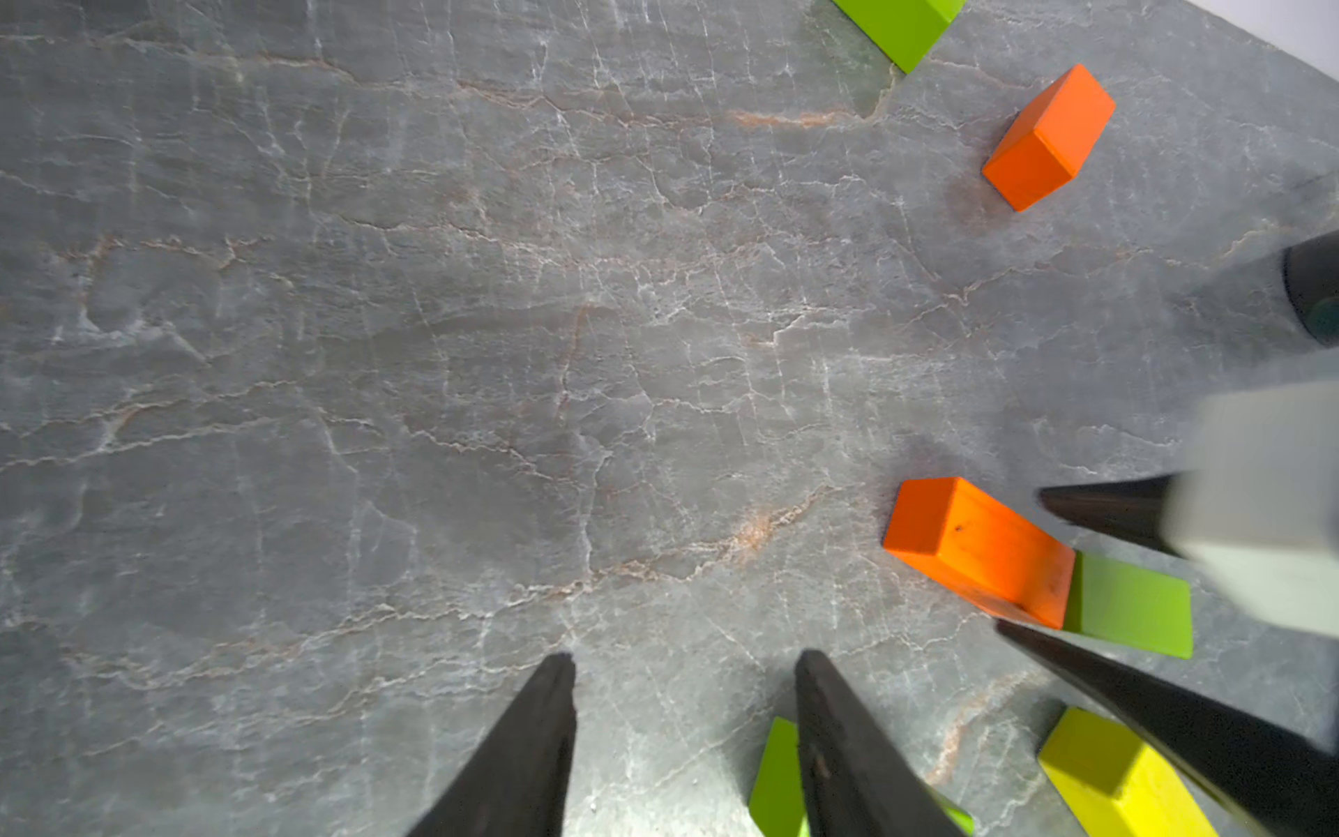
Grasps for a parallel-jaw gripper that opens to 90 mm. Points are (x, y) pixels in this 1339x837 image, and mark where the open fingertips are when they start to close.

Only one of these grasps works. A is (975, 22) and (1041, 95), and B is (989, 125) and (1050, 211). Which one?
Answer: B

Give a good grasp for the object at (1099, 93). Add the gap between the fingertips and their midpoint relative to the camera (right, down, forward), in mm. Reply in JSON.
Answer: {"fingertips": [[971, 108], [1069, 220]], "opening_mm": 75, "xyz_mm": [178, -120, 242]}

